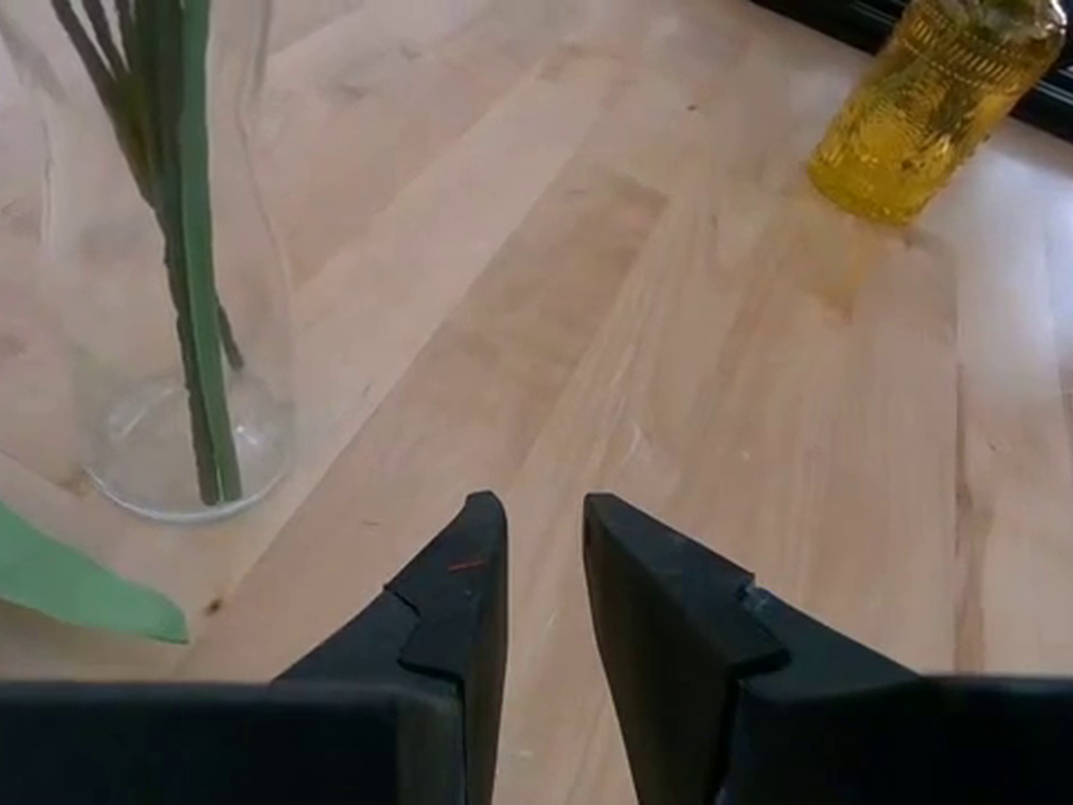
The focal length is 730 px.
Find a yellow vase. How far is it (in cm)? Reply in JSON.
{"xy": [971, 52], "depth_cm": 30.6}
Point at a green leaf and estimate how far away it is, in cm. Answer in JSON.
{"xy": [36, 573], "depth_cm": 15.2}
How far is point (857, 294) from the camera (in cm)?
31.7
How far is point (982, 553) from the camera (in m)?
0.240
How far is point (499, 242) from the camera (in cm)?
28.3
